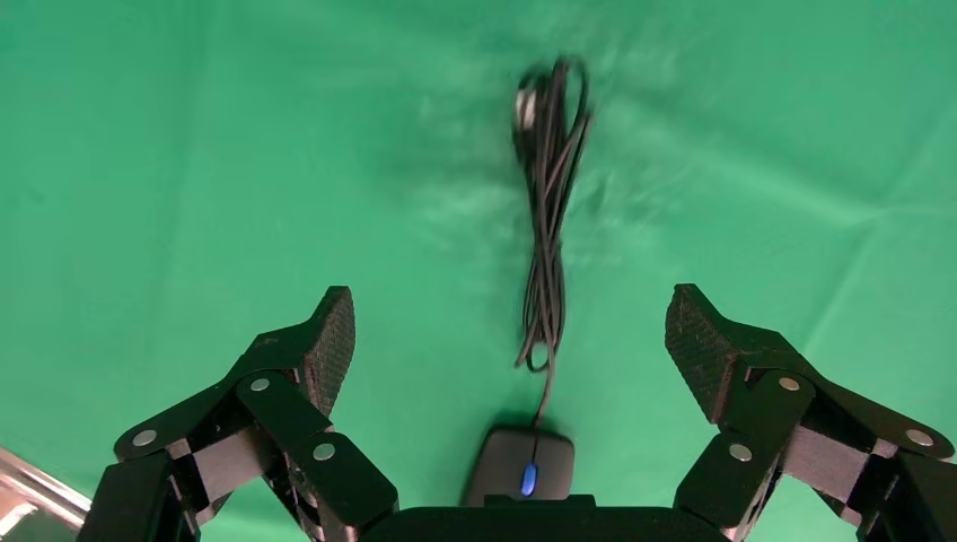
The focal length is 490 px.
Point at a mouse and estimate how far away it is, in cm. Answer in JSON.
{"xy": [523, 469], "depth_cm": 26.7}
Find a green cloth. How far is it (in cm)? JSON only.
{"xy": [257, 157], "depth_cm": 21.2}
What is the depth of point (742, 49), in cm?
21.9
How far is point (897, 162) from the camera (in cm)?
24.5
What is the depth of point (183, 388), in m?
0.24
